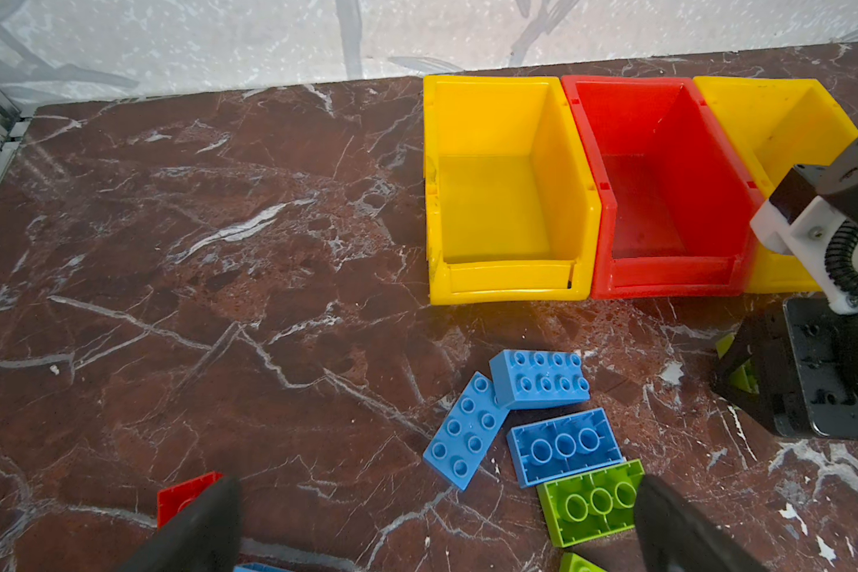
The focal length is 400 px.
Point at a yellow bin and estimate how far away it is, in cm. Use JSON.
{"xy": [508, 179], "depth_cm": 38.8}
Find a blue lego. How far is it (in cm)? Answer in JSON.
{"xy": [465, 436], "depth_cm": 25.5}
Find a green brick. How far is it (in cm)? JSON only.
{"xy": [590, 500], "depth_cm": 23.6}
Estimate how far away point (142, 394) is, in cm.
27.8
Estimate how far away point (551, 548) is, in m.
0.242
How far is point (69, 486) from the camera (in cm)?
24.8
